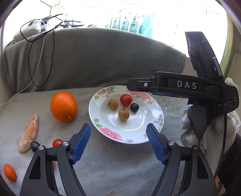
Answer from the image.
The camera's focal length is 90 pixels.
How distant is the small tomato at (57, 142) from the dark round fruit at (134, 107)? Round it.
Around 19 cm

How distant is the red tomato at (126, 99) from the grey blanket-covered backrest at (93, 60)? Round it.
Around 16 cm

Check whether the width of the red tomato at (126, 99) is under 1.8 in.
Yes

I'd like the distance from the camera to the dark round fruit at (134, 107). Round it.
Around 23 cm

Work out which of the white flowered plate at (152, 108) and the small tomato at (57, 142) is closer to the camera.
The small tomato

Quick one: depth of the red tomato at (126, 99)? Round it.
Around 24 cm

